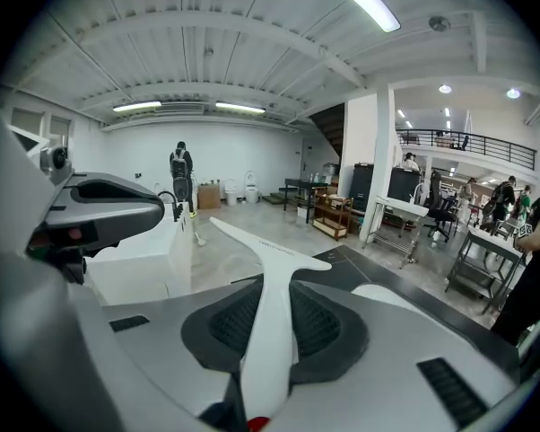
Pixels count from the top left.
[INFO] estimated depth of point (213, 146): 373.0 centimetres
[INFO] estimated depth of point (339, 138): 341.1 centimetres
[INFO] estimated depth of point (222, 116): 356.1 centimetres
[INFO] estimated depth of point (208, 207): 358.1 centimetres
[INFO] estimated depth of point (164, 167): 331.9 centimetres
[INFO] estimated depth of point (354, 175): 240.1 centimetres
